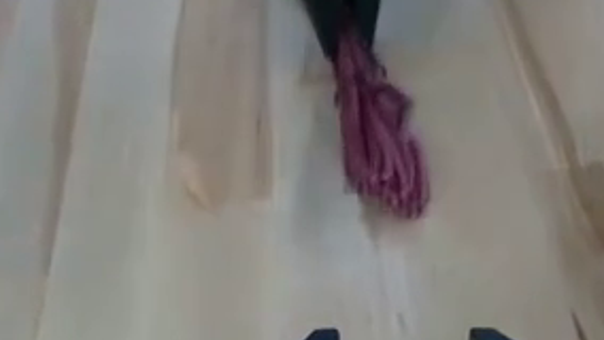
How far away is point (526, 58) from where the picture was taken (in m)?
0.25

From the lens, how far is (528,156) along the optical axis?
0.741 feet

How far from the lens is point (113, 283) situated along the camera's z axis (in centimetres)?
24.3

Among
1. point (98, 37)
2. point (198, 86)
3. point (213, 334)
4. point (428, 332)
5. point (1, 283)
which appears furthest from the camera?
point (98, 37)

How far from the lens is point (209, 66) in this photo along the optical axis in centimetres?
29.9

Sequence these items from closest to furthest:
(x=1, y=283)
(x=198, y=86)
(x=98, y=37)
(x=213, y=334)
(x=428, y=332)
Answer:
1. (x=428, y=332)
2. (x=213, y=334)
3. (x=1, y=283)
4. (x=198, y=86)
5. (x=98, y=37)

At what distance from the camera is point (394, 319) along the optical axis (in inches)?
8.02

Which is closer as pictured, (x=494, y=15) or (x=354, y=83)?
(x=354, y=83)

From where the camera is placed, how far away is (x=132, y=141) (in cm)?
28.4

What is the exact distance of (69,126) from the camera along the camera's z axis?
0.989 ft

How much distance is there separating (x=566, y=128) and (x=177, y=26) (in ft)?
0.58

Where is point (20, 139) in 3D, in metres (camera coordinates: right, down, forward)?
(-0.118, -0.012, 0.306)

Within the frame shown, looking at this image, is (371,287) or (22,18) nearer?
(371,287)

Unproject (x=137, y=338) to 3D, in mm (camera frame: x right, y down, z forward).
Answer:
(-53, 55, 226)

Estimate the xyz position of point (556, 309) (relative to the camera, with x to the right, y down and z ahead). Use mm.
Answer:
(73, 39, 191)

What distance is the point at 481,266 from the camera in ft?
0.68

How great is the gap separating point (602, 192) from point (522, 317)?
49 millimetres

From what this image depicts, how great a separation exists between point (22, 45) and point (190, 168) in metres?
0.14

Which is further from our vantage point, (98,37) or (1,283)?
(98,37)

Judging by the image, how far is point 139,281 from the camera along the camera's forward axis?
0.24 m

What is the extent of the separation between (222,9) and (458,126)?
5.18 inches

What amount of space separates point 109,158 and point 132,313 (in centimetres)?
7.5
